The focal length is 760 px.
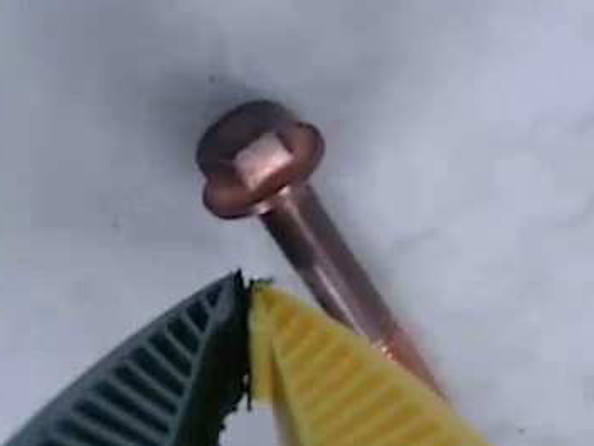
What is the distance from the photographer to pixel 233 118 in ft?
0.389

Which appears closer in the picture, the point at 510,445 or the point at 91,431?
the point at 91,431

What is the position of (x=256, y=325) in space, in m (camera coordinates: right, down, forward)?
(-0.006, 0.015, 0.114)

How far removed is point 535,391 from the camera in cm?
15.0

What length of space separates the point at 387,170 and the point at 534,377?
5.3 centimetres

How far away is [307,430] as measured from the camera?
9.6 centimetres

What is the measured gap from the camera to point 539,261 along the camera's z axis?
13.5 cm

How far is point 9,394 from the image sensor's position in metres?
0.165

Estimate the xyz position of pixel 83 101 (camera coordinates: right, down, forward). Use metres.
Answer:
(-0.036, -0.020, 0.128)

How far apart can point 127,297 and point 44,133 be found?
3.6 centimetres

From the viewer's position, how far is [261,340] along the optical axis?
0.113 metres

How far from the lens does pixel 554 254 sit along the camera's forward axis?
134 mm

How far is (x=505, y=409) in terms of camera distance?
0.153 metres

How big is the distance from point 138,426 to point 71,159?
0.190 feet

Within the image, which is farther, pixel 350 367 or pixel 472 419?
pixel 472 419

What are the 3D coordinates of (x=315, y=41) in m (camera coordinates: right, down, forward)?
(0.003, -0.029, 0.118)

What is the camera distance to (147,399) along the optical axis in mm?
99

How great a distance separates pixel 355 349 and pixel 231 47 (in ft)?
0.166

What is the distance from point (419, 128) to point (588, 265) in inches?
1.57
